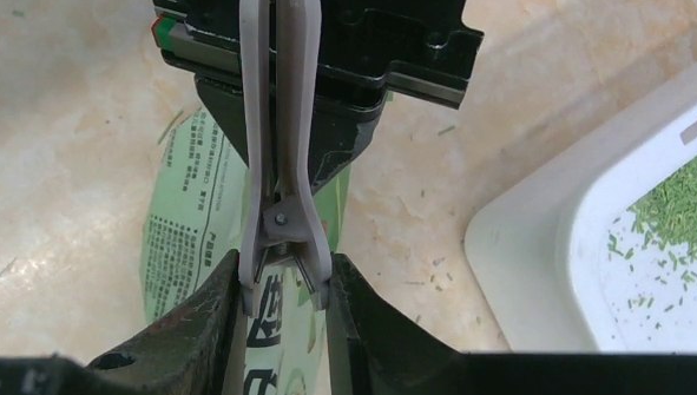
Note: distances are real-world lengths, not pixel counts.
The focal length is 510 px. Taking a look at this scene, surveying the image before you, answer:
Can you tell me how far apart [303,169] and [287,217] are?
13 millimetres

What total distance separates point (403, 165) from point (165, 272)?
0.179 metres

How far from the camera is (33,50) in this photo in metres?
0.288

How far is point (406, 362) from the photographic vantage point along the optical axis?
0.237 ft

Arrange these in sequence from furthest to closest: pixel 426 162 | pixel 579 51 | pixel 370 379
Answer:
pixel 579 51 > pixel 426 162 > pixel 370 379

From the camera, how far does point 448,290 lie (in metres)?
0.384

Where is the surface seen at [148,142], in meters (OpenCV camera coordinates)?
(-0.126, -0.035, 0.311)

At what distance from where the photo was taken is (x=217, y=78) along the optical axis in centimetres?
13.0

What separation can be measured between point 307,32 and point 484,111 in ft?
0.997

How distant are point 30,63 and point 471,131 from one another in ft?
0.985

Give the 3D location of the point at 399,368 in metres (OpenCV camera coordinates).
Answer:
(0.006, 0.022, 0.067)

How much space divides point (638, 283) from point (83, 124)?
44.0cm

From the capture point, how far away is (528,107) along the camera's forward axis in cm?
40.6

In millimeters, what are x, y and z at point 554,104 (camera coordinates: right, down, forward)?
(161, -74, 413)

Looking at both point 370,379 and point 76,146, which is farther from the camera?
point 76,146

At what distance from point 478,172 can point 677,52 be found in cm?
22.2

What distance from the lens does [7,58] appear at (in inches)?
11.15

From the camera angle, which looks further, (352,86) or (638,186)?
(638,186)

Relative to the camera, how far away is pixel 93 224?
30.1 centimetres

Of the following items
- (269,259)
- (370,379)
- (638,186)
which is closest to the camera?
(370,379)

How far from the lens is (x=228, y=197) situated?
271mm

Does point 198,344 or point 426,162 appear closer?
point 198,344

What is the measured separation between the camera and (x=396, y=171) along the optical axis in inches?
14.52
